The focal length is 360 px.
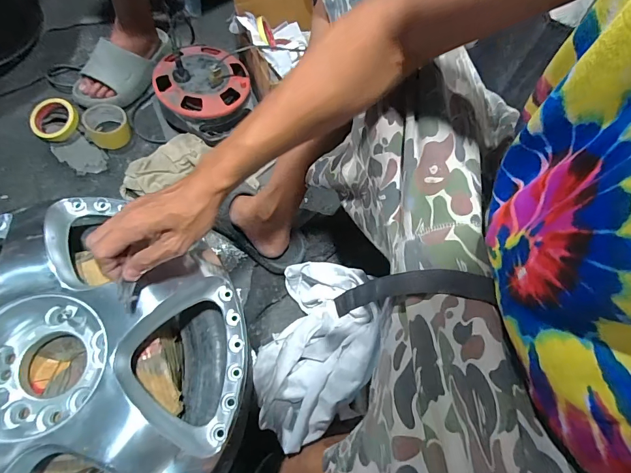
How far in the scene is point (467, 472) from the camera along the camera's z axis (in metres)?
0.219

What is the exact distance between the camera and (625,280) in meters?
0.171

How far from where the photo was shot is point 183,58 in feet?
2.631

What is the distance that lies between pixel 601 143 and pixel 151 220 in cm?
36.2

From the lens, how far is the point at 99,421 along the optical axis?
14.89 inches

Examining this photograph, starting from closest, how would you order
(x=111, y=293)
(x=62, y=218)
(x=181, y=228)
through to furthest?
1. (x=181, y=228)
2. (x=111, y=293)
3. (x=62, y=218)

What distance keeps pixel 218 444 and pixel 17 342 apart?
0.266 meters

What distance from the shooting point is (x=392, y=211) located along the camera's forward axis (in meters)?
0.397

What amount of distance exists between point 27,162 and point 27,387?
0.561 meters

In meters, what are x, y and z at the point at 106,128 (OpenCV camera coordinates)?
(-0.488, -0.253, 0.850)

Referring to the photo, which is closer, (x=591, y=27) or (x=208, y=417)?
(x=591, y=27)

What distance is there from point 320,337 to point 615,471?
1.368 feet

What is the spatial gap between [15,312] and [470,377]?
0.480 meters

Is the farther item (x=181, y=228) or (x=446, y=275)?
(x=181, y=228)

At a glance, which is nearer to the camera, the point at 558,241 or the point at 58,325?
the point at 558,241

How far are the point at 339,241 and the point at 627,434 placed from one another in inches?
22.64

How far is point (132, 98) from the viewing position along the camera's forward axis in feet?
2.781

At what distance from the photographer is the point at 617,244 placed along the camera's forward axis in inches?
6.77

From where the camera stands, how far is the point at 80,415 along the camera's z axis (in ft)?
1.242

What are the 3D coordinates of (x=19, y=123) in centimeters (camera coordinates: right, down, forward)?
(-66.4, -25.3, 81.4)

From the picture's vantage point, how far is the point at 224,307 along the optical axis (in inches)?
18.72

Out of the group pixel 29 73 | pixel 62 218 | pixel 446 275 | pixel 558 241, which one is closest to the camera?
pixel 558 241

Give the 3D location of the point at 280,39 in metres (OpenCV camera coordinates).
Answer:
(-0.085, -0.488, 0.902)
